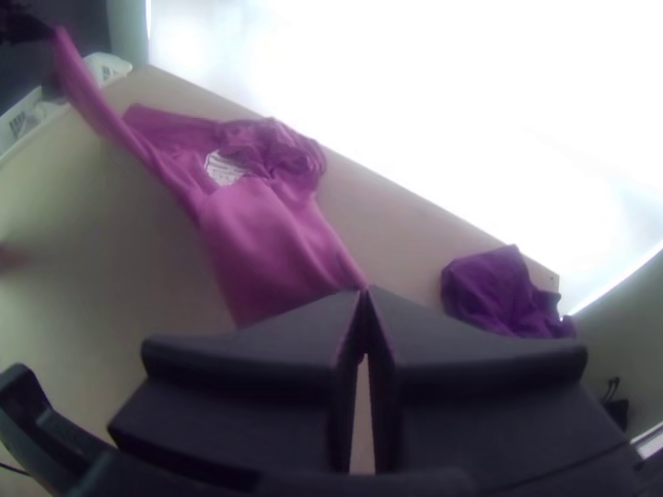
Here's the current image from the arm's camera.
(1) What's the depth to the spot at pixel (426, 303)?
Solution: 45 cm.
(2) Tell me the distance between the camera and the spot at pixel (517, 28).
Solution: The camera is 40 cm from the spot at pixel (517, 28).
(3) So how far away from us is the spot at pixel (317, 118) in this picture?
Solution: The depth is 82 cm.
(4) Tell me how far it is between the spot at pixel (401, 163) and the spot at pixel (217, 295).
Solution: It comes to 57 cm.
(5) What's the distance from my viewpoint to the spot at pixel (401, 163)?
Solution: Maybe 77 cm.
